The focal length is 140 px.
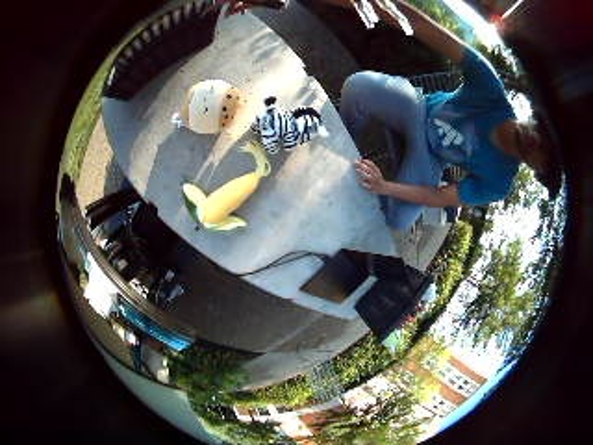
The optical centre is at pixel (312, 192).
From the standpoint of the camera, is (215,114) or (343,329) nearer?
(215,114)

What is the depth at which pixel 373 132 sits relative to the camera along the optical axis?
108.8 centimetres

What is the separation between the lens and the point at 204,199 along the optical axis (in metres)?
0.276

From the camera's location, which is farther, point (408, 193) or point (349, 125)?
point (349, 125)

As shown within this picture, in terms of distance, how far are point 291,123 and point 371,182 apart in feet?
1.148

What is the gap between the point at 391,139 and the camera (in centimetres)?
58.7

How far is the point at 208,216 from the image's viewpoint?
0.275 metres

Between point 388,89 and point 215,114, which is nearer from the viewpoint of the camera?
point 215,114

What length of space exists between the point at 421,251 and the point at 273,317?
3221mm

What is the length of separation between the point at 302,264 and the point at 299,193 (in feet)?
0.885

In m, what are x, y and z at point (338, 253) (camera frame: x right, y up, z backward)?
(0.122, -0.190, -0.543)

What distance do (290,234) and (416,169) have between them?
61.4cm

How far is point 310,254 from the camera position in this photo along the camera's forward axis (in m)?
0.487

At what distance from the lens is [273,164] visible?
356 millimetres

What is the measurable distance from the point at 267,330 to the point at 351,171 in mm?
1995

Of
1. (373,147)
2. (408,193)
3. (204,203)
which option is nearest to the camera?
(204,203)

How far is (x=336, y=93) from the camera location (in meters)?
0.853

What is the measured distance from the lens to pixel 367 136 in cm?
109.6

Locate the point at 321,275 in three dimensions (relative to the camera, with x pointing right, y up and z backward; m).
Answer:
(0.055, -0.284, -0.539)

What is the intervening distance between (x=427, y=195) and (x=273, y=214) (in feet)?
1.914

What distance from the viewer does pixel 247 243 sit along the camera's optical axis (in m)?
0.392

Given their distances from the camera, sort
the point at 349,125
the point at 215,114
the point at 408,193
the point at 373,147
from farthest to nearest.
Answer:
the point at 373,147 > the point at 349,125 > the point at 408,193 > the point at 215,114

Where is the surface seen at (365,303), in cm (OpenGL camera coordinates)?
(37.2, -62.2, -74.1)
